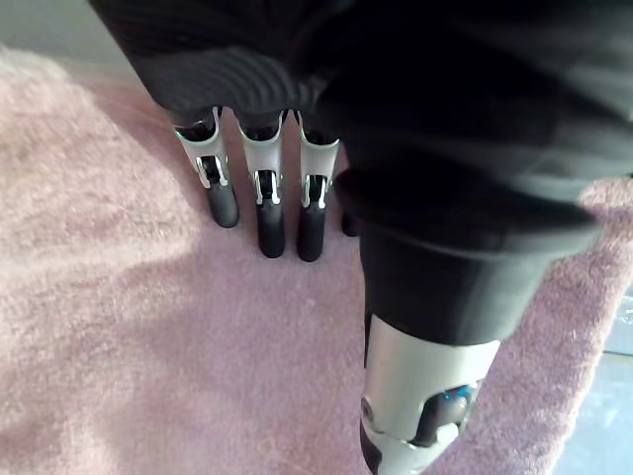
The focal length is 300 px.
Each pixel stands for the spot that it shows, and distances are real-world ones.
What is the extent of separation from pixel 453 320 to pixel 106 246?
0.488ft

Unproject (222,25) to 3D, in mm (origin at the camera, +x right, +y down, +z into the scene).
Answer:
(-21, -44, 61)

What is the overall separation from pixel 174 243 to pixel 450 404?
13.6 cm

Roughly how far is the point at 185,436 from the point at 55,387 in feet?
0.210

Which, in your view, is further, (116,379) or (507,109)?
(116,379)

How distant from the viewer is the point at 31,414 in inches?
5.36

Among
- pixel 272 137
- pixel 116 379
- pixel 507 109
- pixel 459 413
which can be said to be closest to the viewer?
pixel 507 109

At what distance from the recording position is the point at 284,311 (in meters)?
0.163

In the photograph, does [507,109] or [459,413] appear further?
[459,413]

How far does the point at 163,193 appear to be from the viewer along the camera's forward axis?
14.6cm

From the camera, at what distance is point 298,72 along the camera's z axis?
65mm

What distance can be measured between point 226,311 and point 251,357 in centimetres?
2.8

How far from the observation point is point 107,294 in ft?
0.480

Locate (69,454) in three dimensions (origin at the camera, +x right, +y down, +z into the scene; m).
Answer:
(-0.120, 0.098, 0.140)

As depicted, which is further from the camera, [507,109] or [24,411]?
[24,411]

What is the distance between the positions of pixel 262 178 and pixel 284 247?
0.041m

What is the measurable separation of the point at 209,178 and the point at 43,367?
0.383ft

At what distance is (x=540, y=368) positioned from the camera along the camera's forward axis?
15.8 cm

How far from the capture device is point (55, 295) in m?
0.139

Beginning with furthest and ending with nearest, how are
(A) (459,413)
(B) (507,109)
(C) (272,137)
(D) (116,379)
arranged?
(D) (116,379), (C) (272,137), (A) (459,413), (B) (507,109)

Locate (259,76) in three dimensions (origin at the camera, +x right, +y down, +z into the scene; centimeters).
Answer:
(-1.6, -4.1, 7.2)

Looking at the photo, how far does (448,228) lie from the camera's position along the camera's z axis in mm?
55

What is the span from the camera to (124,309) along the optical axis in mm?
148
